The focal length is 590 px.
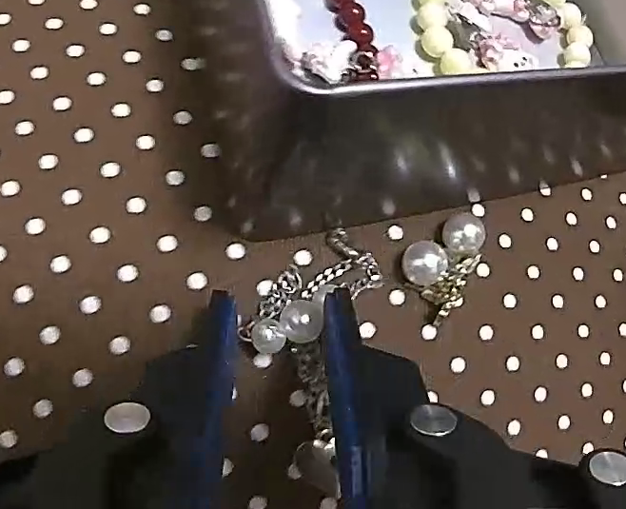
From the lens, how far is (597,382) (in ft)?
0.502

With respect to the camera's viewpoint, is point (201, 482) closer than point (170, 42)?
Yes

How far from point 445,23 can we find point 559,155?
0.060m

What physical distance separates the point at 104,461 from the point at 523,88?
86mm

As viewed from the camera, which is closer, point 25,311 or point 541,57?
point 25,311

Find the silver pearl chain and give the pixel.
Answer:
(311, 323)

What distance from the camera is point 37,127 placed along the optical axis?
0.137 metres

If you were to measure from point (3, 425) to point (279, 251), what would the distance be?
0.257 ft

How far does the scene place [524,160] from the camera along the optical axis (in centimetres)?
13.2

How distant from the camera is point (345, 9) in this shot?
0.161 meters

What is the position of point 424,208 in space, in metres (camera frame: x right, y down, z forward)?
(0.029, -0.011, 0.150)

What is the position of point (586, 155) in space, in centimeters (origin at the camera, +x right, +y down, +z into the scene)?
(7.3, -2.4, 14.4)

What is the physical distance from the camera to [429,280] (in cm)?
14.3

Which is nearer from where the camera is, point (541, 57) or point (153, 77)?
point (153, 77)

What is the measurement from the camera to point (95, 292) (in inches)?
5.12

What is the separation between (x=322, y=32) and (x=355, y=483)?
12.8cm

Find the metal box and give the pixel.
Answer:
[473, 133]

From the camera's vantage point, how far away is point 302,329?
13.6 centimetres

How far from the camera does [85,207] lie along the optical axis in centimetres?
13.5
